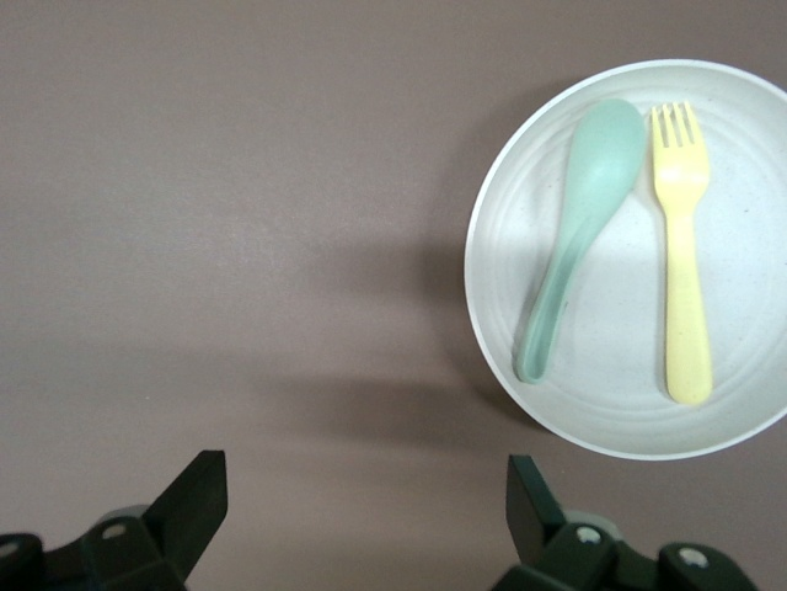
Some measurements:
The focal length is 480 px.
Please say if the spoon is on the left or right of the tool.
right
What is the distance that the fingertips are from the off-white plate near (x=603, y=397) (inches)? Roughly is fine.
about 6 inches
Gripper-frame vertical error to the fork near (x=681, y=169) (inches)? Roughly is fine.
up by 5 inches
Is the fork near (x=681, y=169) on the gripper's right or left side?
right
